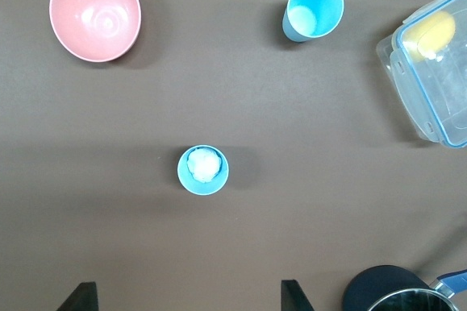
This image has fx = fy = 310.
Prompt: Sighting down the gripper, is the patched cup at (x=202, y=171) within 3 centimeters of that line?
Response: yes

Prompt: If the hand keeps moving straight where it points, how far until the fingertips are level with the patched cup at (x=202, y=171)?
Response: about 14.5 inches

